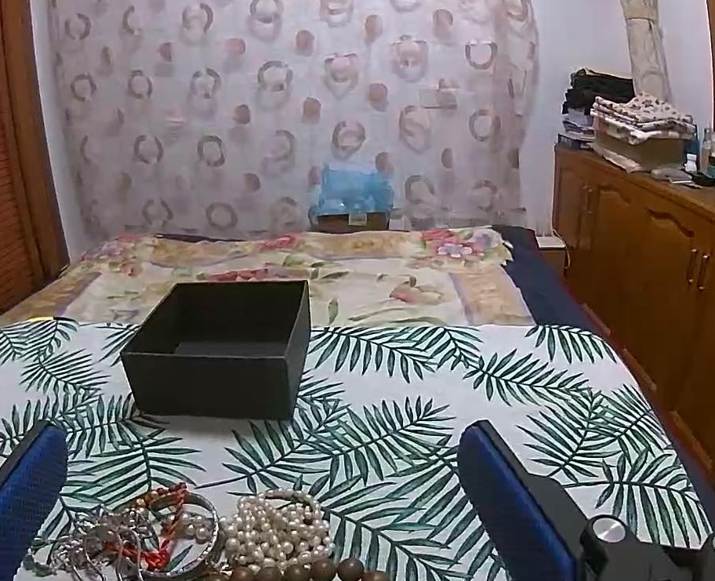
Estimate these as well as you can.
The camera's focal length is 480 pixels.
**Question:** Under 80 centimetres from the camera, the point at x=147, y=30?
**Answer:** nope

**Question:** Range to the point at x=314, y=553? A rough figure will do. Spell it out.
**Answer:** twenty-three centimetres

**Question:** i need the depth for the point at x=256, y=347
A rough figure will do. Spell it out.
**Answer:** forty-three centimetres

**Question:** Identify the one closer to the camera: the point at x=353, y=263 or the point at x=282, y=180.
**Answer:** the point at x=353, y=263

